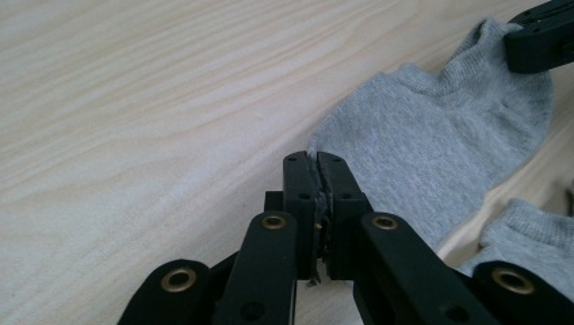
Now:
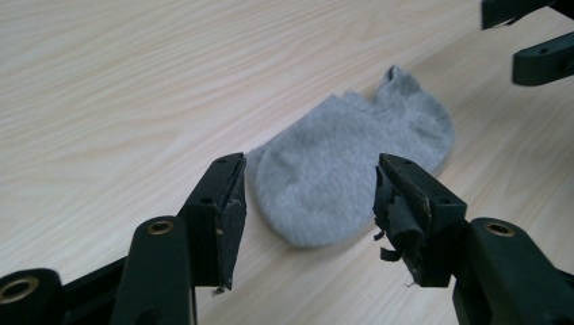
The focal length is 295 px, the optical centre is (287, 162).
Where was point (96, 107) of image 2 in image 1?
[80, 118]
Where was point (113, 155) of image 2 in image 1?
[99, 194]
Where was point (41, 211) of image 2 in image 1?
out of view
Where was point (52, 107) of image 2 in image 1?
[18, 117]
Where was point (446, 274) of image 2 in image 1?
on the gripper
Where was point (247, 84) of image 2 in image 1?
[289, 84]
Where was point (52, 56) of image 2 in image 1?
[23, 38]
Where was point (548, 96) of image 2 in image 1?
out of view
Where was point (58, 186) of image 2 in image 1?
[17, 245]
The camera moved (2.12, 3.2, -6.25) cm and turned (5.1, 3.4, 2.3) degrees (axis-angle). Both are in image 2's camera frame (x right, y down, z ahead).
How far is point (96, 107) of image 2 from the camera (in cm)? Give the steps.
In image 1: (80, 118)
Lens distortion: small
With the camera's turn undone = (80, 118) rotated by (-5.1, -3.4, -2.3) degrees = (53, 152)
Shift in y = 152 − 107 = 45 px
Pixels from centre = 152 − 162 = -10 px
Depth = (focal length × move down − pixels from centre × move ahead) ÷ shift = (295 × 3.2 − (-10) × (-6.25)) ÷ 45 = (944 − 62.5) ÷ 45 = 881.5 ÷ 45 = 19.6 cm
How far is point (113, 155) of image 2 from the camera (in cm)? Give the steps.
In image 1: (99, 194)
Lens distortion: small
With the camera's turn undone = (99, 194) rotated by (-5.1, -3.4, -2.3) degrees = (72, 231)
Shift in y = 231 − 155 = 76 px
Pixels from centre = 231 − 162 = 69 px
Depth = (focal length × move down − pixels from centre × move ahead) ÷ shift = (295 × 3.2 − 69 × (-6.25)) ÷ 76 = (944 − (-431.25)) ÷ 76 = 1375.25 ÷ 76 = 18.1 cm
